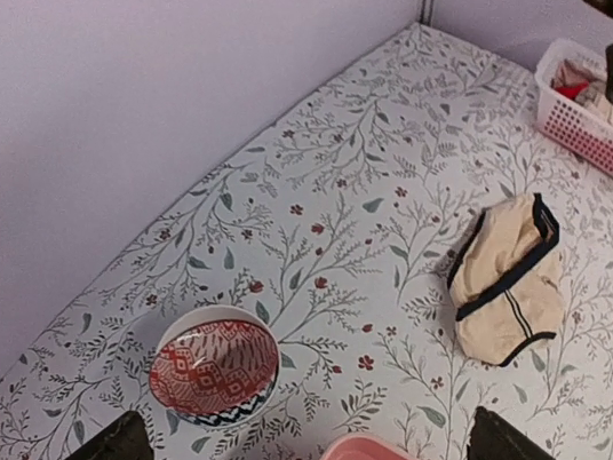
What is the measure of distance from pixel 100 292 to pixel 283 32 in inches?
16.92

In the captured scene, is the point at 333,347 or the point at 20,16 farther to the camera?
the point at 333,347

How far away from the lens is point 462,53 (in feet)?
2.384

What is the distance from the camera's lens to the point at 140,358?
393 mm

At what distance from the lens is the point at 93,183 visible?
1.266ft

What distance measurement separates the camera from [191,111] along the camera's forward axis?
45.7 centimetres

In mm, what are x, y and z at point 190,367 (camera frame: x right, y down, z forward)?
(-114, 135, 355)

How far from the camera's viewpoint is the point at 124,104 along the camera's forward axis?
1.214 feet

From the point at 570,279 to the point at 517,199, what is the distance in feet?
0.439

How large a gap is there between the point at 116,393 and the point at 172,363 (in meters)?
0.102

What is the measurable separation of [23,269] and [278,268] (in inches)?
11.71

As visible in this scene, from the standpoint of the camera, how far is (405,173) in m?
0.532

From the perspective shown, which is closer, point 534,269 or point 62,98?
point 62,98

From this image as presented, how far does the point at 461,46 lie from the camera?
2.445 feet

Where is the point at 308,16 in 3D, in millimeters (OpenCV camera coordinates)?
(2, -323, 531)

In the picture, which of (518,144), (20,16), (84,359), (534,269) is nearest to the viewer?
(20,16)

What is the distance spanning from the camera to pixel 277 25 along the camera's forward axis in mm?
492

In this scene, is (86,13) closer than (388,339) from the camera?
Yes

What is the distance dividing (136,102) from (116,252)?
0.196 meters

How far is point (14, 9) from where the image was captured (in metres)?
0.220

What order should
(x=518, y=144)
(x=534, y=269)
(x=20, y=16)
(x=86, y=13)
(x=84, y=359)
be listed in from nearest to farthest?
(x=20, y=16) → (x=86, y=13) → (x=84, y=359) → (x=534, y=269) → (x=518, y=144)

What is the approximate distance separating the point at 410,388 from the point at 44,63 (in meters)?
0.471

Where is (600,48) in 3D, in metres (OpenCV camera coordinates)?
(0.605, -0.379, 0.586)
